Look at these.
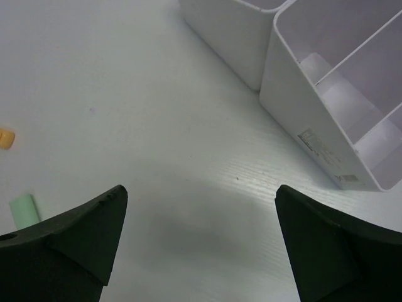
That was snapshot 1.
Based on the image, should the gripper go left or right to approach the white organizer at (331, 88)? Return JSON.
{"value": "right"}
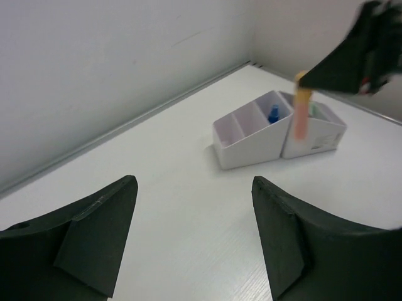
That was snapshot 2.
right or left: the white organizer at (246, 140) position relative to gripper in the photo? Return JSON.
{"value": "right"}
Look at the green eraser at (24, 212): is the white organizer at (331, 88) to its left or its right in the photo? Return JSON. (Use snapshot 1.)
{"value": "right"}
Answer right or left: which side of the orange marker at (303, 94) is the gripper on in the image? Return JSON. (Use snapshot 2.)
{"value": "left"}
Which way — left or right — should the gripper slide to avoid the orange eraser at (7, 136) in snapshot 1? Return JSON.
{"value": "right"}
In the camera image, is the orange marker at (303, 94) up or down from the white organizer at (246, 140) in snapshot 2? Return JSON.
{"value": "up"}
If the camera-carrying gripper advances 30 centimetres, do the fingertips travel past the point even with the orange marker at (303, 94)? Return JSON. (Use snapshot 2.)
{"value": true}
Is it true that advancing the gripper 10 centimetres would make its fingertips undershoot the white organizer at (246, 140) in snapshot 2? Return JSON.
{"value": true}
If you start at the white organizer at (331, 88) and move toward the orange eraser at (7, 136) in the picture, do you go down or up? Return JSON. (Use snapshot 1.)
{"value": "down"}
